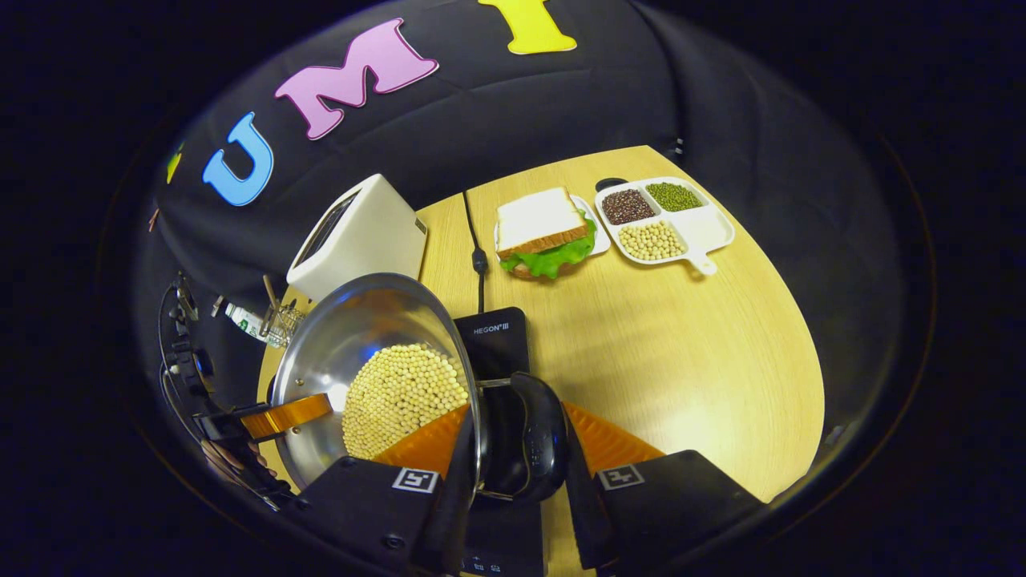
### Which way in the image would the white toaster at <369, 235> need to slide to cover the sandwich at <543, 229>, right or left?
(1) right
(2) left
1

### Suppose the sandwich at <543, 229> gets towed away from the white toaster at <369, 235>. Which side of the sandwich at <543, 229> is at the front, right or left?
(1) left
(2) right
2

